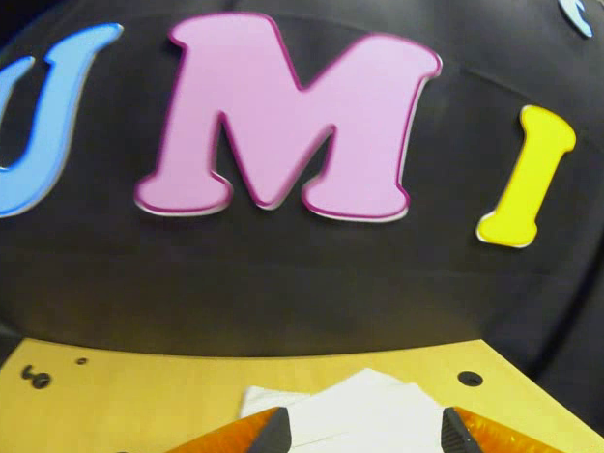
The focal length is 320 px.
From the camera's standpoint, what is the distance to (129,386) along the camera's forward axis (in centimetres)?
46.7

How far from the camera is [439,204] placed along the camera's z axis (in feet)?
1.405

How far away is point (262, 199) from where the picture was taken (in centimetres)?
37.6

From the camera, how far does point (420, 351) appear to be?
2.004 feet

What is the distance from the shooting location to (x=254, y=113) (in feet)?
1.071

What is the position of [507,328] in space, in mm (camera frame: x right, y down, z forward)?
(501, 277, 596)

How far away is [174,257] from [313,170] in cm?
22.5

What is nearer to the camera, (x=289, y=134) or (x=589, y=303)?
(x=289, y=134)

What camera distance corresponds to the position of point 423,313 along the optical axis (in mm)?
527

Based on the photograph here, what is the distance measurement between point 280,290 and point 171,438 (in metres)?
0.338

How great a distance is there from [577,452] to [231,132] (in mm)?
814

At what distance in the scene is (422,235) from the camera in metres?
0.447

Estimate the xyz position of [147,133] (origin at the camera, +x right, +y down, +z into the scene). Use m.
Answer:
(-0.185, -0.127, 0.316)

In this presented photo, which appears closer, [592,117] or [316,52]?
[316,52]

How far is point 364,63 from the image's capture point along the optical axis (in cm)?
31.8

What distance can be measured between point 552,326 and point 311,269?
734mm

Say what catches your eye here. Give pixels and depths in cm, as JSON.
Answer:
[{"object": "trousers", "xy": [364, 434], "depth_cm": 37.1}, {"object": "table", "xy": [139, 395], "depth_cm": 44.9}]

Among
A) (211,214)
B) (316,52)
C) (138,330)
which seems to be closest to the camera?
(316,52)
